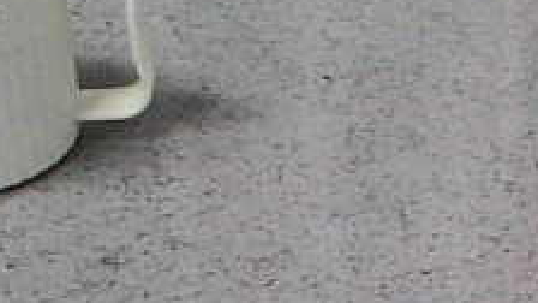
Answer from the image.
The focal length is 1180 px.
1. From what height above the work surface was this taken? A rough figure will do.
It's 0.26 meters up.
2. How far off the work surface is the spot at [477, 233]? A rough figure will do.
It's 0.00 meters up.
